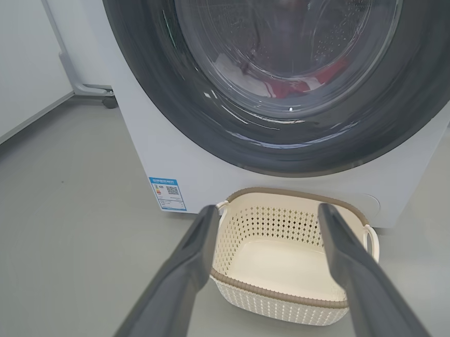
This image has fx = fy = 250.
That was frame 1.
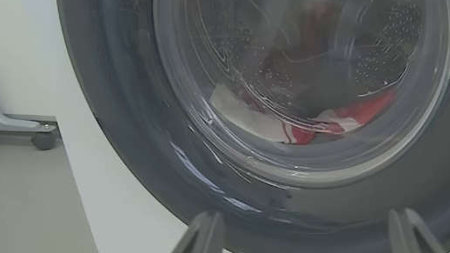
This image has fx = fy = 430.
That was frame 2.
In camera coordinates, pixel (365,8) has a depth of 0.445 m.
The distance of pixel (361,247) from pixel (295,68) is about 0.218 m.
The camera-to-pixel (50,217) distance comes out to 0.974 m.
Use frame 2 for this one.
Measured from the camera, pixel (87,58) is 0.474 m away.
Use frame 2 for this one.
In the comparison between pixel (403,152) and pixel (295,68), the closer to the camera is pixel (403,152).
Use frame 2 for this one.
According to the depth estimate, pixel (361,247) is 0.409 m from the camera.
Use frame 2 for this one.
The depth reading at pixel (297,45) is 0.488 m.
